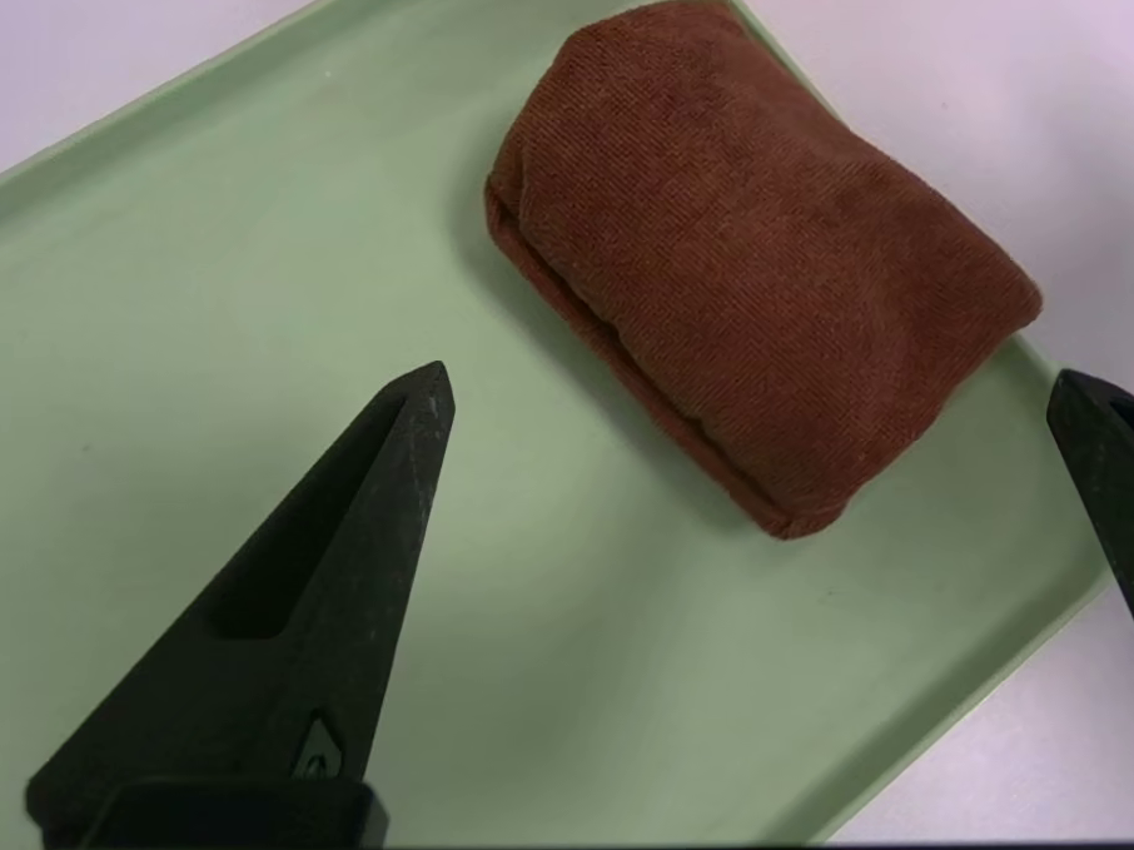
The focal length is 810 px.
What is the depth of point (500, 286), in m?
0.23
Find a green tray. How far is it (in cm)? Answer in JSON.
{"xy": [115, 337], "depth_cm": 22.0}
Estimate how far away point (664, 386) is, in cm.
19.5
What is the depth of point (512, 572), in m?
0.22
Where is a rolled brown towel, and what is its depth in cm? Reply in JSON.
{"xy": [754, 248], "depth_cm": 17.8}
